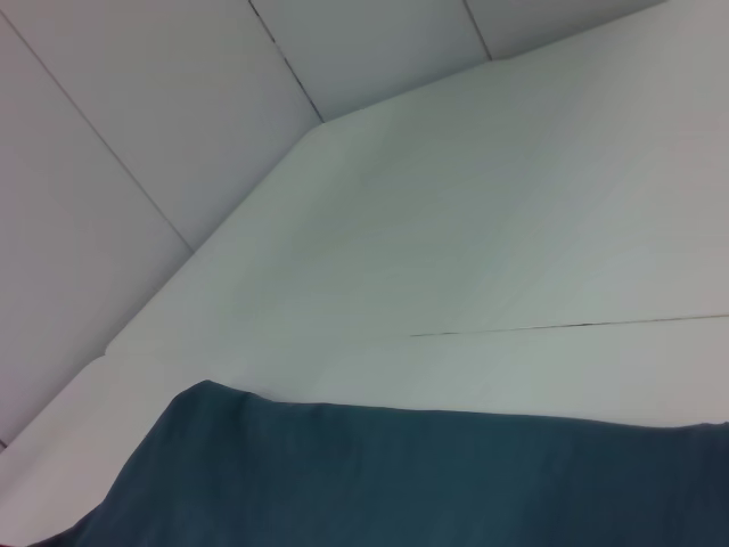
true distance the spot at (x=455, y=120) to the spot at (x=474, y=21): 17.7 cm
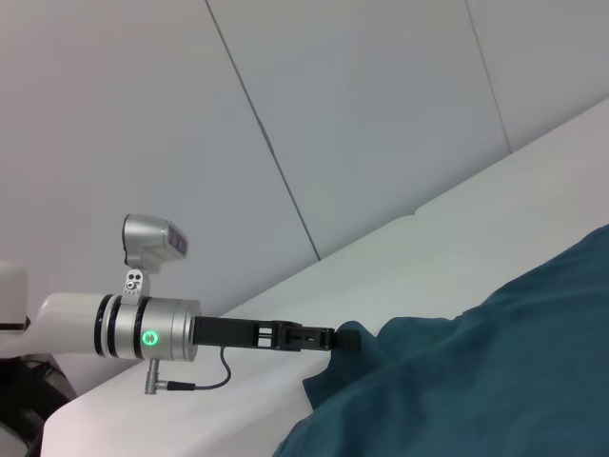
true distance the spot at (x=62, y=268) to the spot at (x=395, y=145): 52.6 cm
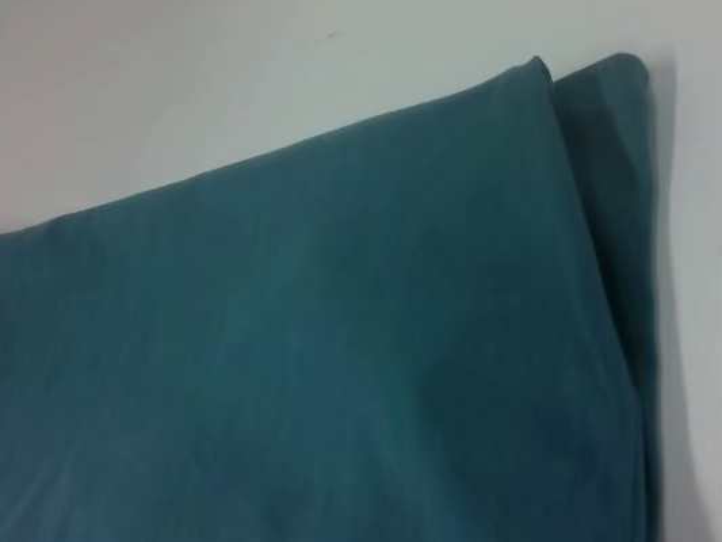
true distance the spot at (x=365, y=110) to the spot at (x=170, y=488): 19.0 cm
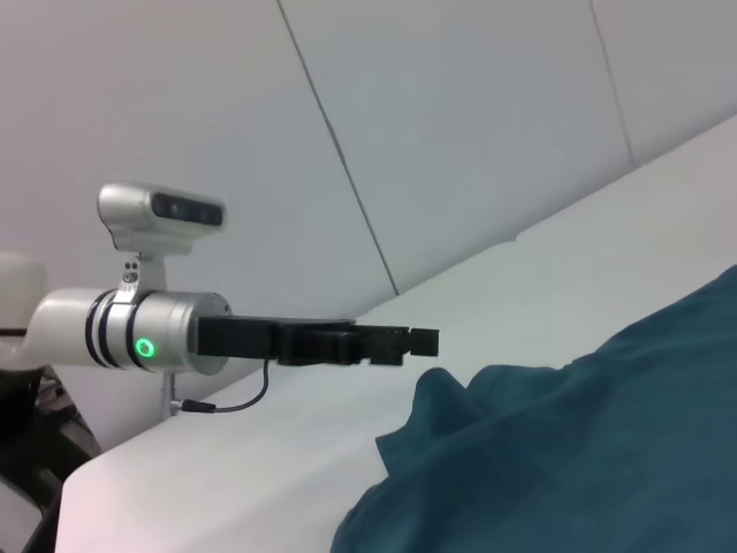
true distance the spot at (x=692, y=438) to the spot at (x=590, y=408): 6.5 cm
